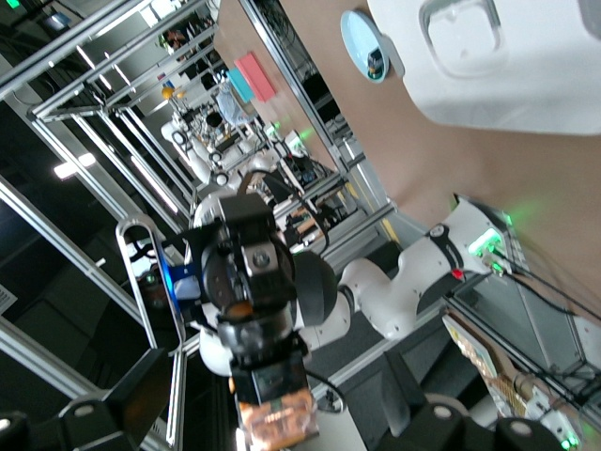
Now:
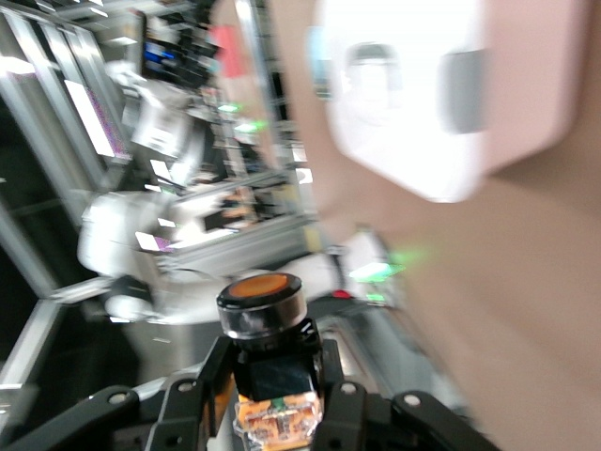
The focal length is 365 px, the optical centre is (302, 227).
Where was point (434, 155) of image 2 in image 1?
[585, 78]
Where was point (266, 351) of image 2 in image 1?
moved
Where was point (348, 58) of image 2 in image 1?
[423, 18]
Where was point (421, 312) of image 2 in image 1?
[564, 268]
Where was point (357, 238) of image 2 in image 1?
[457, 210]
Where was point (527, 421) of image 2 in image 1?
out of view
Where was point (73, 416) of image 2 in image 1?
on the gripper
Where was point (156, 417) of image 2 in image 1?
on the gripper
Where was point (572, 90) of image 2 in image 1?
out of view
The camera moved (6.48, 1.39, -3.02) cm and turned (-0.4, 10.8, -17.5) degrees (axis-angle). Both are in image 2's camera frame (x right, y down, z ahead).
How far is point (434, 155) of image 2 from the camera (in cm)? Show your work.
Same point in image 1: (585, 78)
Lens distortion: small
With the camera's turn undone = (585, 78) rotated by (0.4, -10.8, 17.5) degrees = (516, 165)
Parallax in x = 516 - 434 = 82 px
Pixels from centre = 516 - 302 = 214 px
Depth = (focal length * move right - pixels from centre * move ahead) / parallax = (365 * 6.48 - 214 * (-3.02)) / 82 = (2365.2 - (-646.28)) / 82 = 3011.48 / 82 = 36.7 cm
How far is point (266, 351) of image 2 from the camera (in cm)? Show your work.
Same point in image 1: it moved, so can't triangulate
Depth by eye ≈ 14.1 cm
